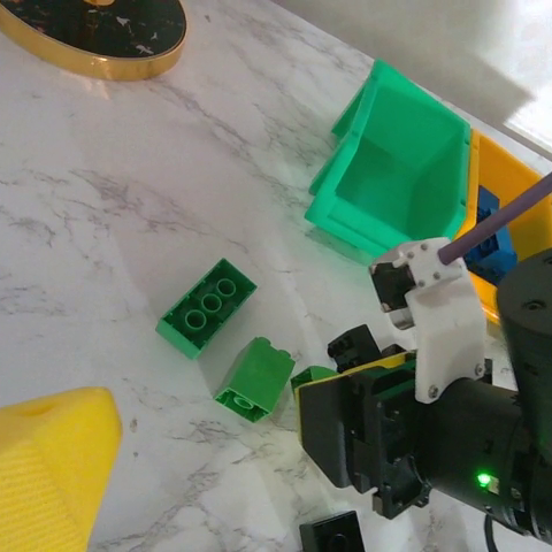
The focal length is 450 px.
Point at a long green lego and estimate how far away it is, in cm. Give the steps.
Location: (205, 309)
Edges: (173, 344), (237, 269)
Span in the image = √((237 − 173)² + (344 − 269)²) = 99 px
Real span ≈ 6.6 cm
Depth = focal length × real span ÷ span in the image = 450 × 6.6 ÷ 99 = 30.0 cm
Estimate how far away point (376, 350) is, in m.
0.33
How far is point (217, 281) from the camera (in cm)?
30.9
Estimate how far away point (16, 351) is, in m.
0.25
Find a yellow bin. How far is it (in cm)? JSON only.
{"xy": [496, 171], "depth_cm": 49.3}
